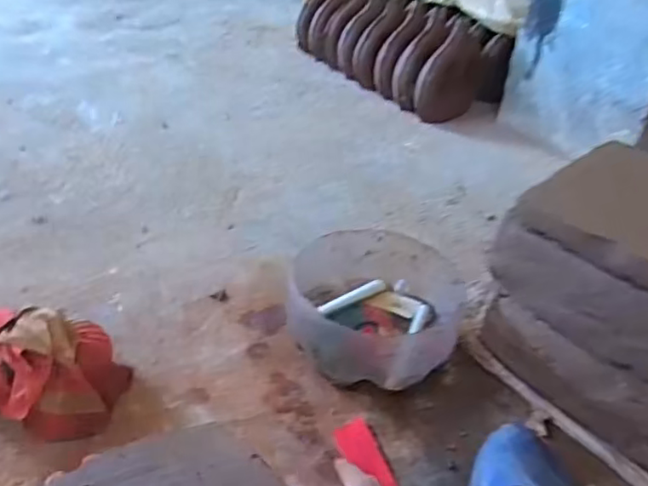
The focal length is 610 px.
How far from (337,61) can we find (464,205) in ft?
2.370

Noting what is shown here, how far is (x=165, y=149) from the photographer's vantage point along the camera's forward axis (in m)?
1.342

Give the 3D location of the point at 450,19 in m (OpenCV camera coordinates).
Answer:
(0.327, -0.582, 1.612)

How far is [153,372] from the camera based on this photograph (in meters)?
0.837

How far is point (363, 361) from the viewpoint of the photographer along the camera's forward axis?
0.802m

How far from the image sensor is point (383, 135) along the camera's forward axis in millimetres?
1528

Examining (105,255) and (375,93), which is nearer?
(105,255)

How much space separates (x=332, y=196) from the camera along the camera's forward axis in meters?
1.255

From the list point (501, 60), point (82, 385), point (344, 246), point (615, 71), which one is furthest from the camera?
point (501, 60)

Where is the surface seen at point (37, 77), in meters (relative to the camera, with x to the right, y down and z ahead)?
(-0.780, -0.453, 1.611)

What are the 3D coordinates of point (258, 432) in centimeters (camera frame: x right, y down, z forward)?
(-8.4, 24.2, 77.6)

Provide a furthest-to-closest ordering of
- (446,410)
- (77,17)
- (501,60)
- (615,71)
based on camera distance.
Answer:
(77,17)
(501,60)
(615,71)
(446,410)

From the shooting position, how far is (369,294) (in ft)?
3.180

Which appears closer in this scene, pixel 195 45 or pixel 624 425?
pixel 624 425

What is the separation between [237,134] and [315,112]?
23.5cm

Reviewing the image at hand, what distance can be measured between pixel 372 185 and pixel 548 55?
55.3cm

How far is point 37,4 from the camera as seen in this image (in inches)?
85.11

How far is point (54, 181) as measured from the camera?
1.183 meters

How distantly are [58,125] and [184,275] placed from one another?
617 millimetres

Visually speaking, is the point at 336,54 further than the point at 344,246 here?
Yes

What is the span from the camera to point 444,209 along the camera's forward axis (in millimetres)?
1244

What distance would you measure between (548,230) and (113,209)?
0.781 meters

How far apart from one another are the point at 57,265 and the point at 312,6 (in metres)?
1.236
